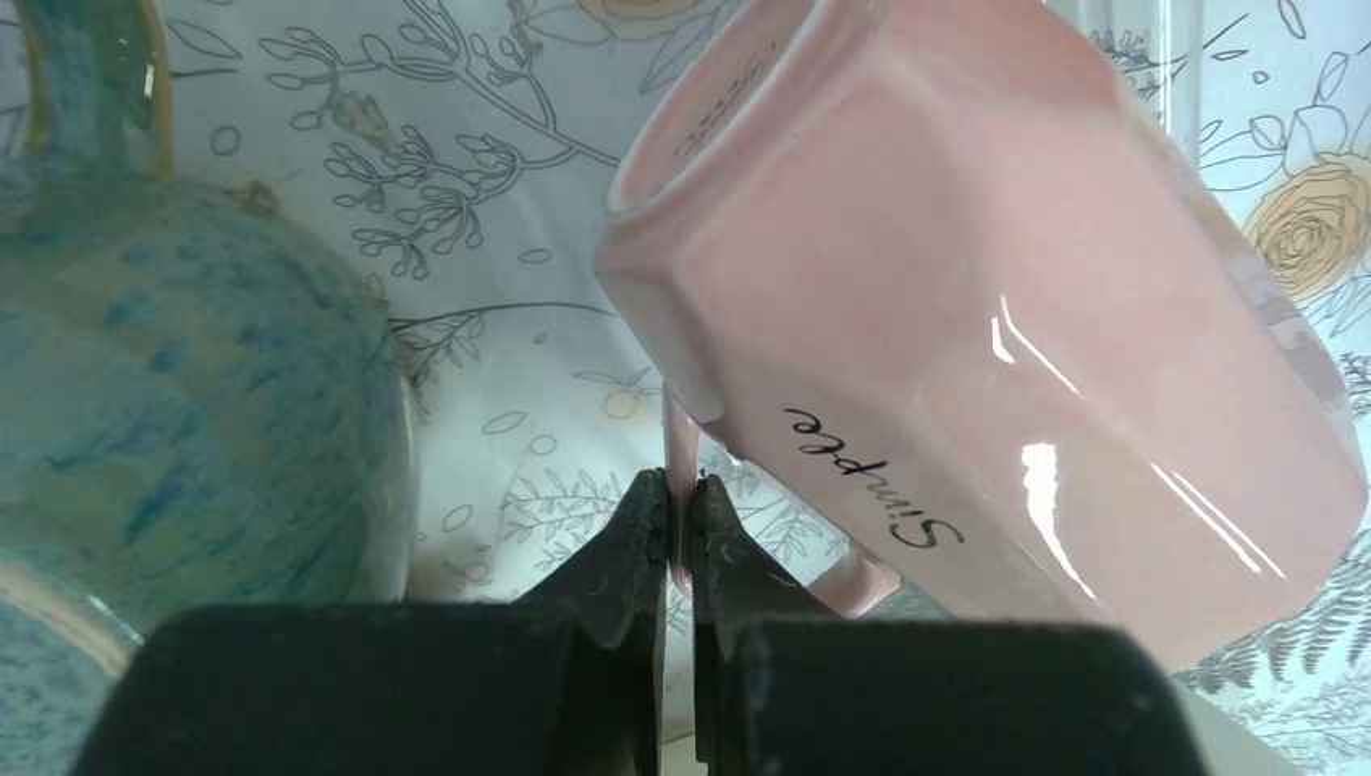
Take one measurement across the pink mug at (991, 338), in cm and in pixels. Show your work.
True span: about 7.5 cm
Endpoints: (890, 567), (1112, 67)
Span in the image = sqrt((1112 - 890)^2 + (567 - 67)^2) = 547 px
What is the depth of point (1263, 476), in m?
0.096
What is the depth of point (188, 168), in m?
0.134
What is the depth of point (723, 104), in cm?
8.5
